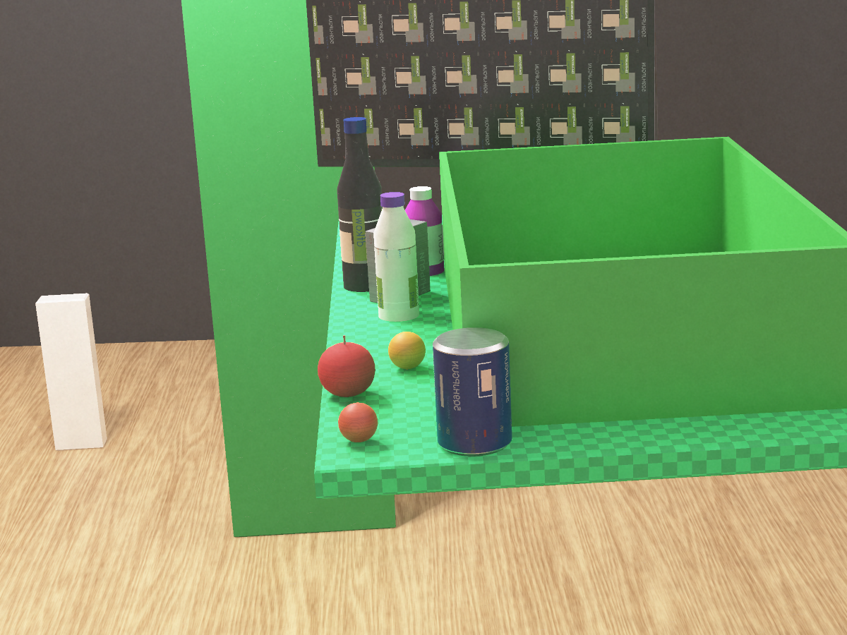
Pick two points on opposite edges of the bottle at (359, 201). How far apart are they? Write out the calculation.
Real size ≈ 23.5 cm
Endpoints: (356, 117), (363, 291)
Size in pixels = √((363 − 356)² + (291 − 117)²) = 174 px
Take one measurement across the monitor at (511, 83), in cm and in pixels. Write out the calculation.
Real size ≈ 50.4 cm
Endpoints: (312, 83), (654, 83)
Size in pixels = 654 − 312 = 342 px
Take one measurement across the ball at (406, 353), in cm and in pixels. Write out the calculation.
Real size ≈ 4.2 cm
Endpoints: (406, 331), (406, 368)
Size in pixels = 368 − 331 = 37 px
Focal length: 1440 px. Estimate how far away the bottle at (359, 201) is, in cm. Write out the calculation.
Depth = focal length × real size / size in pixels = 1440 × 23.5 / 174 = 194.5 cm
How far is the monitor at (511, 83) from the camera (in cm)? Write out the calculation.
Depth = focal length × real size / size in pixels = 1440 × 50.4 / 342 = 212.2 cm
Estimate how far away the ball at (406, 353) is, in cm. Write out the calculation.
Depth = focal length × real size / size in pixels = 1440 × 4.2 / 37 = 163.5 cm
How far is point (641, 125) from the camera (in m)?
2.047
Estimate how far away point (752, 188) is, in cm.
183.0
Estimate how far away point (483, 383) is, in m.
1.375
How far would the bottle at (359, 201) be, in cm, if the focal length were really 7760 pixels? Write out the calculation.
Depth = focal length × real size / size in pixels = 7760 × 23.5 / 174 = 1048.0 cm
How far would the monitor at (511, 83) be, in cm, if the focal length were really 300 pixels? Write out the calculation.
Depth = focal length × real size / size in pixels = 300 × 50.4 / 342 = 44.2 cm
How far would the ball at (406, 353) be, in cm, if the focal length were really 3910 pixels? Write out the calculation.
Depth = focal length × real size / size in pixels = 3910 × 4.2 / 37 = 443.8 cm
